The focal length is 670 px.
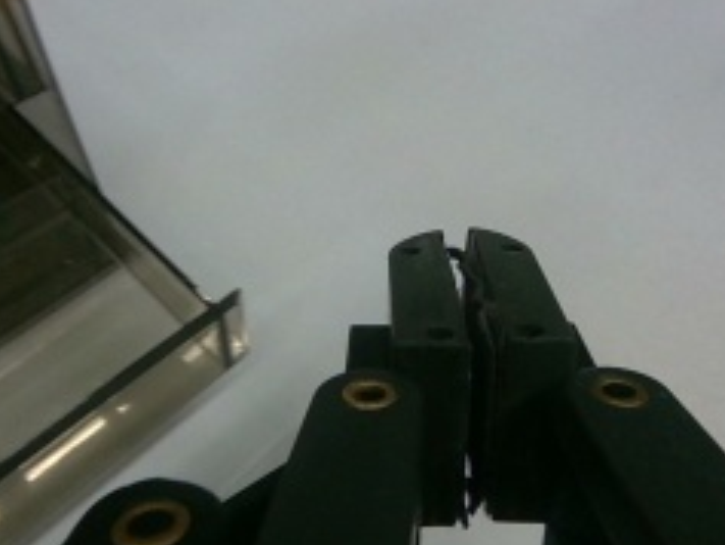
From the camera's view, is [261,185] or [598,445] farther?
[261,185]

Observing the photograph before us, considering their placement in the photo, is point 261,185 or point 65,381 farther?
point 261,185

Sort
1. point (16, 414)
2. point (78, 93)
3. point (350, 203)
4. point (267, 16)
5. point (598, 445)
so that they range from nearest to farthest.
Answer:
1. point (598, 445)
2. point (16, 414)
3. point (350, 203)
4. point (78, 93)
5. point (267, 16)

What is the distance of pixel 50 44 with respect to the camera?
0.29 metres

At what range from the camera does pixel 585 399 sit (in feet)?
0.23

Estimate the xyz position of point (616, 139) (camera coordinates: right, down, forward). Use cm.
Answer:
(10.4, -5.4, 26.7)

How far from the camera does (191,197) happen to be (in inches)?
9.57

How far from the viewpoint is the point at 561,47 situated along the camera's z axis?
30.2 cm

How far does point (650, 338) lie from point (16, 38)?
0.20m

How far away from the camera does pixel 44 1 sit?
31.1 cm

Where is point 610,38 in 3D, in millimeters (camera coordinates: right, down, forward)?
(117, -111, 307)

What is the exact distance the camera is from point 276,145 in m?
0.26

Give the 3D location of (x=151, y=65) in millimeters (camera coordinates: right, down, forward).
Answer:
(-90, -88, 287)

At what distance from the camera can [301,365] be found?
0.20 meters

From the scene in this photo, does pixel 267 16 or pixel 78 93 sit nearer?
pixel 78 93

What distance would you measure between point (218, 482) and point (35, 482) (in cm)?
5.8

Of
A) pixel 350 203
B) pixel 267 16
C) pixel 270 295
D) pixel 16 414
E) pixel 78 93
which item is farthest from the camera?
pixel 267 16

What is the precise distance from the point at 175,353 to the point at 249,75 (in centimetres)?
17.6

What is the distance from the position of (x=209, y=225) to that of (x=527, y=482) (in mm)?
177

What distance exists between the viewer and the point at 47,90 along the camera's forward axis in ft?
0.55

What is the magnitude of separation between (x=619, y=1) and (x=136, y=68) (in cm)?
23.4

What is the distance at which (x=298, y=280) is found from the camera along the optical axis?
22.3cm

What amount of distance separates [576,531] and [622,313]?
0.525 feet
